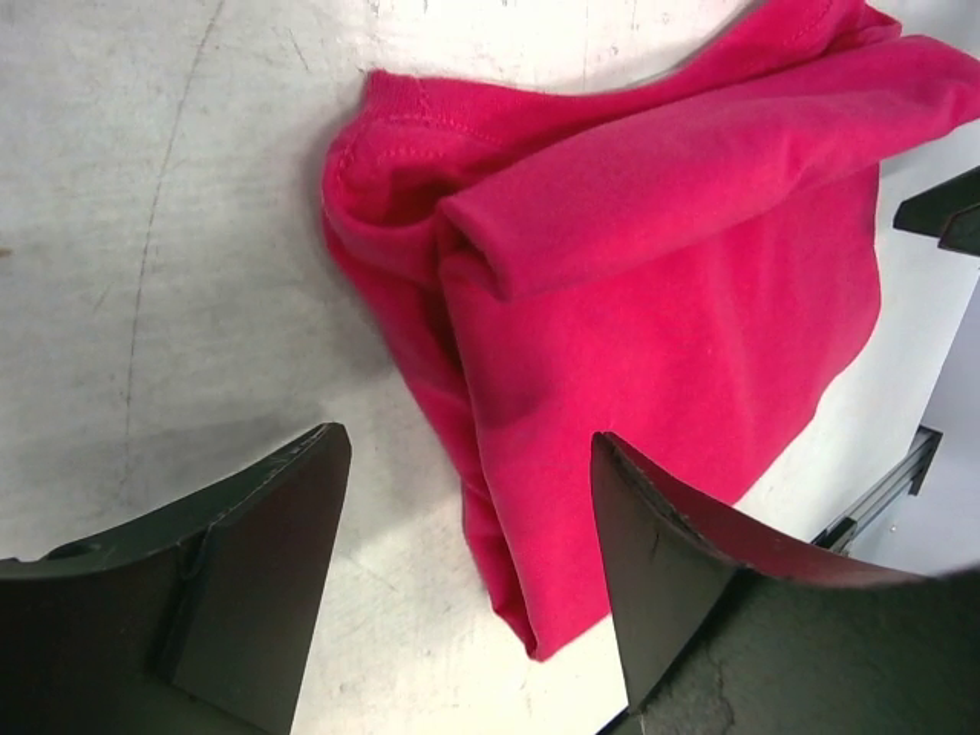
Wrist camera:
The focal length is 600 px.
would 3 centimeters of forward travel leave the gripper short of the cloth @ (689, 241)
True or false? -> True.
how far left-right is the cloth @ (689, 241) relative to the hand
(in centimeters) Round it. -> right 6
